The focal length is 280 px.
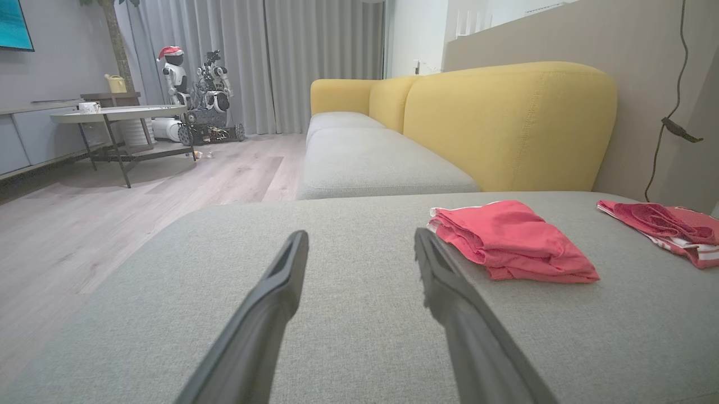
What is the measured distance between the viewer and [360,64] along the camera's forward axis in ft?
11.658

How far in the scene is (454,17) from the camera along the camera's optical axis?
1.740 m

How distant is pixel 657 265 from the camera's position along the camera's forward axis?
0.373 meters

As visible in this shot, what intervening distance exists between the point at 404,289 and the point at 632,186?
825mm

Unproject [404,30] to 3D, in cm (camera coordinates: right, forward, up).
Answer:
(43.5, 261.0, 177.8)

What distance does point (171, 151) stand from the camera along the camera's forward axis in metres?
2.234

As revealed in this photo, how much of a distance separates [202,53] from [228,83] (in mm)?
613

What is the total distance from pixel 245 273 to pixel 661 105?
101.7 centimetres

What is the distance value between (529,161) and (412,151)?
17.25 inches

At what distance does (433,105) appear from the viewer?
1297mm

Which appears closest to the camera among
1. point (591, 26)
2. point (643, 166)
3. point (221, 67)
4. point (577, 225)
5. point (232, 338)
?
point (232, 338)

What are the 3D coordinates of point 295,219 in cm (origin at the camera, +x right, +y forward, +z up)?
(-11.4, 48.8, -0.9)

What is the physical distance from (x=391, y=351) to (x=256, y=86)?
3919 mm

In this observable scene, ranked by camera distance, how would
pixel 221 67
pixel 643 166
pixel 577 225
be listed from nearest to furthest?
pixel 577 225 → pixel 643 166 → pixel 221 67

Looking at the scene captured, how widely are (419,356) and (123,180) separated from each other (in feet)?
7.683

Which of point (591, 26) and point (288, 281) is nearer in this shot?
point (288, 281)

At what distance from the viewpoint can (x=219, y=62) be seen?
3.209 m

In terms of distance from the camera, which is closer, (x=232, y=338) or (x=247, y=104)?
(x=232, y=338)

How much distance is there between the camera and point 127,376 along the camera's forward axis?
0.233 m

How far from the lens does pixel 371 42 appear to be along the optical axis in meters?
3.467

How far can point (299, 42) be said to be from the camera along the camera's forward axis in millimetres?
3358

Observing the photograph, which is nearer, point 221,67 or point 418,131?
point 418,131

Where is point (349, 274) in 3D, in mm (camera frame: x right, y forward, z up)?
(-13, 346, -76)
